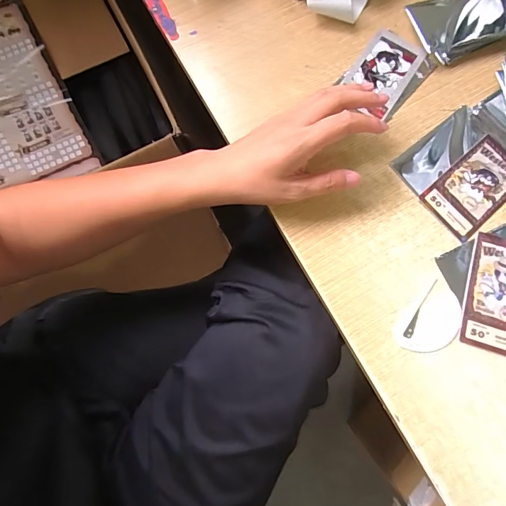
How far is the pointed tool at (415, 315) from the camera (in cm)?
38.6
